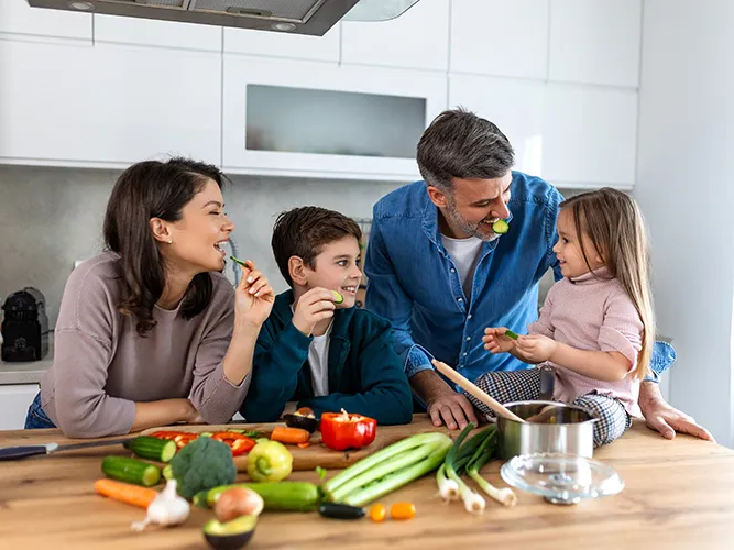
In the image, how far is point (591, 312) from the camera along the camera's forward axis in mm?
1685

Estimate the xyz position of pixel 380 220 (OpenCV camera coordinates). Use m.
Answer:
(0.04, -0.16, 2.23)

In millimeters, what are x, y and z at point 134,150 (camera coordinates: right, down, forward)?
(-930, -500, 3081)

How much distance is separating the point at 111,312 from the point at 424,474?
76 cm

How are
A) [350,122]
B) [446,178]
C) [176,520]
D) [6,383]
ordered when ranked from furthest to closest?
[350,122], [6,383], [446,178], [176,520]

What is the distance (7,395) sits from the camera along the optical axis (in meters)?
2.73

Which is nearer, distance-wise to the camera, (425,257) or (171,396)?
(171,396)

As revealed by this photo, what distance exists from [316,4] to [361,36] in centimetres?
180

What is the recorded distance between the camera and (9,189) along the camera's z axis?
3.34 metres

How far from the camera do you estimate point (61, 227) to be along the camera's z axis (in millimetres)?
3410

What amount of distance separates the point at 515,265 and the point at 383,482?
1124 millimetres

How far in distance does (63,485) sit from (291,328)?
612 millimetres

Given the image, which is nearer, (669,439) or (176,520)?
(176,520)

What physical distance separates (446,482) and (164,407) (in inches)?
27.0

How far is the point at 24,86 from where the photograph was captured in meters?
2.96

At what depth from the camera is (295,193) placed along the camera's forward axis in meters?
3.66

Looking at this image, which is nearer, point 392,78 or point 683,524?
point 683,524

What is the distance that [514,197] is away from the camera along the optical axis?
2.16 metres

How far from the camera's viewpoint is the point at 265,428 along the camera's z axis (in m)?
1.48

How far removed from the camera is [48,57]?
297 cm

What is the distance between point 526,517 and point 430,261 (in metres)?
1.14

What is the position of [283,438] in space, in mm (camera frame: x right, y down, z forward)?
(-151, 295, 1385)

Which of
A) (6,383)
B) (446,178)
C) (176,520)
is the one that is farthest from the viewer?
(6,383)
